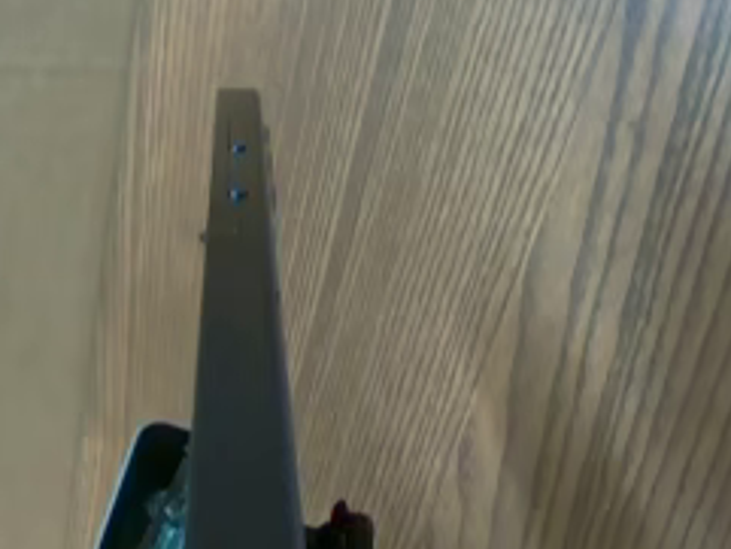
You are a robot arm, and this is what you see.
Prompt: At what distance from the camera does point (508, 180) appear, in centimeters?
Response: About 36.9 cm

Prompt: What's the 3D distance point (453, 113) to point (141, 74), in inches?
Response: About 7.9 in

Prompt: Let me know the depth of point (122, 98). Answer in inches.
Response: About 20.5 in

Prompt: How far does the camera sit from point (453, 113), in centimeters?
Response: About 38.1 cm

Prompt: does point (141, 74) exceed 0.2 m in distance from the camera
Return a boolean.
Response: True

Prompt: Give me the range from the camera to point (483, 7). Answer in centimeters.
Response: About 36.7 cm

